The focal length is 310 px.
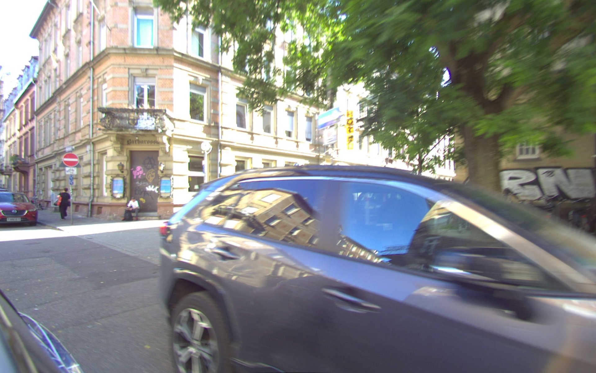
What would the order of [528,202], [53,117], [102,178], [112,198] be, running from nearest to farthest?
[528,202] → [112,198] → [102,178] → [53,117]

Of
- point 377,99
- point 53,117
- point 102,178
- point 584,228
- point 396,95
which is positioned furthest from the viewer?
point 53,117

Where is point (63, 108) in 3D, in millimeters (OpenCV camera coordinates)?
(-15950, -5188, 21461)

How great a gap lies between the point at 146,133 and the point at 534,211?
15946 mm

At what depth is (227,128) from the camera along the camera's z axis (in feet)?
59.3

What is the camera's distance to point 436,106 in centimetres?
443

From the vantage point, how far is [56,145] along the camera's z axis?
73.4 feet

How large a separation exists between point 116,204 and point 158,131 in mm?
4242

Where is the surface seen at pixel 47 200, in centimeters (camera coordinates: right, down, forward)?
(-1937, 111, 2441)

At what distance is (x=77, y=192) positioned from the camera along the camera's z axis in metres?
19.5

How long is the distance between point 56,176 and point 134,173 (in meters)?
10.5

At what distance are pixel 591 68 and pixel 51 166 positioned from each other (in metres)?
31.9

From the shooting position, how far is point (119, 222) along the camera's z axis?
539 inches

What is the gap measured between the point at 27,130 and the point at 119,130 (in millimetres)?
25091

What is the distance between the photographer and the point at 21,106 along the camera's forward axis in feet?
109

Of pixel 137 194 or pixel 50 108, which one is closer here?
pixel 137 194

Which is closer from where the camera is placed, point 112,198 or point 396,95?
point 396,95

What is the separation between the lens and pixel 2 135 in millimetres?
44351

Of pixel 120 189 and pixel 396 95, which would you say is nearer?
pixel 396 95

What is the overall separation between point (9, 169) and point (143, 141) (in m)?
35.6

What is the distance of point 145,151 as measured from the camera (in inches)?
631

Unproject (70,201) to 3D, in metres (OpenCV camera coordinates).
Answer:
(-11.48, 0.81, 15.95)

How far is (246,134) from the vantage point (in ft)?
63.4
